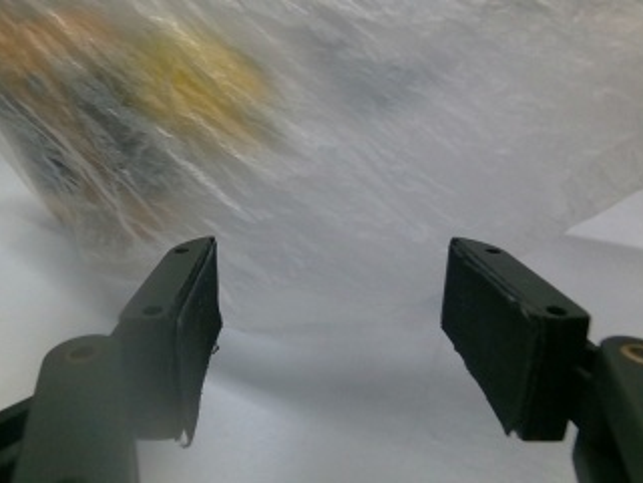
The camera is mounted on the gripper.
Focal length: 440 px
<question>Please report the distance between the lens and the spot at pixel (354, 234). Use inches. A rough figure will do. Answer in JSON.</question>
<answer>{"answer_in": 6}</answer>
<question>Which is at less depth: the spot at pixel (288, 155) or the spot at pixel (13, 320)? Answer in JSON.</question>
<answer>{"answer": "spot at pixel (288, 155)"}</answer>
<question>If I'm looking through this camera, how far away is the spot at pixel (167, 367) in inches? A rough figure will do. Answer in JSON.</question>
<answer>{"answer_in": 3}</answer>
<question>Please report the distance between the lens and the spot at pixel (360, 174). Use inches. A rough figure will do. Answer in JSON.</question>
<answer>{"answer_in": 6}</answer>
